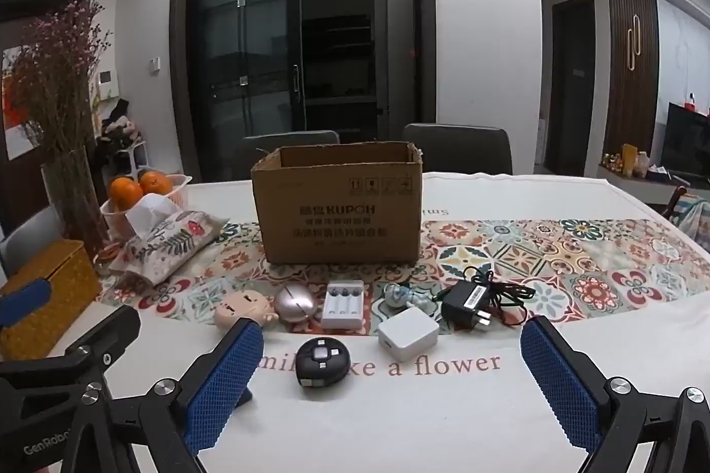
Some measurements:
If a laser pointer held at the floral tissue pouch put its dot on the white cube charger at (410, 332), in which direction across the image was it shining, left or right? Right.
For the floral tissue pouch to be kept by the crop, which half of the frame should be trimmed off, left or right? Right.
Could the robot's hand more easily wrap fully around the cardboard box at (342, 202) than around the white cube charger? No.
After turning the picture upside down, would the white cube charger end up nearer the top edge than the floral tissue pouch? Yes.
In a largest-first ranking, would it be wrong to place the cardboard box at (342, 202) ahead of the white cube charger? No.
